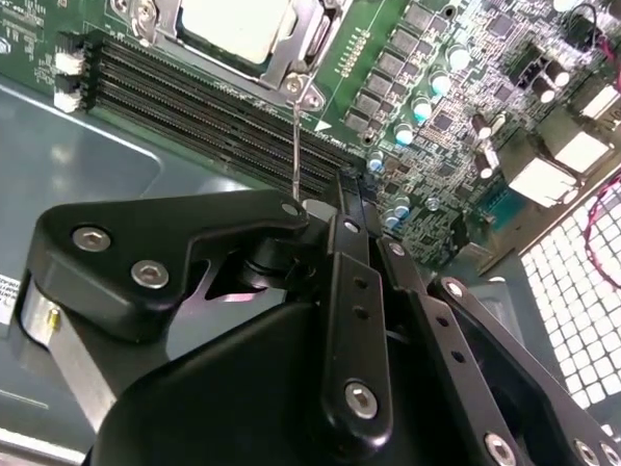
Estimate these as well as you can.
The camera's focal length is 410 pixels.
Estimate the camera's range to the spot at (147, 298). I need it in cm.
6.7

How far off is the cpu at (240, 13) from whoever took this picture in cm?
16.6

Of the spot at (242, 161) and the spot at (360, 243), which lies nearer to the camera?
spot at (360, 243)

